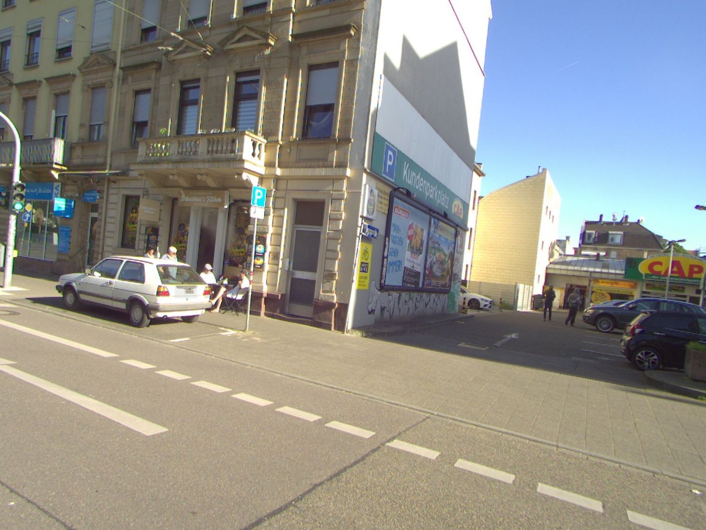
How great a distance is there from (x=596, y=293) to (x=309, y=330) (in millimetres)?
46313

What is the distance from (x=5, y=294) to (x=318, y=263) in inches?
344

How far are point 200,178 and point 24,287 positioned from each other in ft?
22.5

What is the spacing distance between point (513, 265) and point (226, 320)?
123 feet

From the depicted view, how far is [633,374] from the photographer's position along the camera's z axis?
10838mm

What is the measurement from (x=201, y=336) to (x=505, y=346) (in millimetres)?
8664

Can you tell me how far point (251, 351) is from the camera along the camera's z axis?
8656 millimetres

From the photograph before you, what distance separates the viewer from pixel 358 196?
12.2m

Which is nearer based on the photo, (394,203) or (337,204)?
(337,204)

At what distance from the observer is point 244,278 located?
42.5ft

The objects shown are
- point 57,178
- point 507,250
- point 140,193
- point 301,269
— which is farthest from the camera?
point 507,250

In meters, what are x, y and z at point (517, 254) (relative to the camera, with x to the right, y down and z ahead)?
(15.11, -0.87, 44.44)

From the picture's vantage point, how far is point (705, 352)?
386 inches

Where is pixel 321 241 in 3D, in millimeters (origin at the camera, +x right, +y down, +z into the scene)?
(-865, -603, 12634)

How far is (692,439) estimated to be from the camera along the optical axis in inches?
257

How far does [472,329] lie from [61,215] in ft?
52.8

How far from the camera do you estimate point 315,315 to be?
1252 centimetres

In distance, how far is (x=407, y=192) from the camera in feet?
45.2

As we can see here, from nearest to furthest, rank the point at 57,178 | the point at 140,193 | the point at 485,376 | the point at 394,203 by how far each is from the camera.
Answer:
1. the point at 485,376
2. the point at 394,203
3. the point at 140,193
4. the point at 57,178

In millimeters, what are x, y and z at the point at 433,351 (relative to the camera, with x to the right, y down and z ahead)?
(1864, 1951, 10971)

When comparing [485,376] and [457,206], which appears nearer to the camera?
[485,376]

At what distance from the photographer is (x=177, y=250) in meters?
15.3
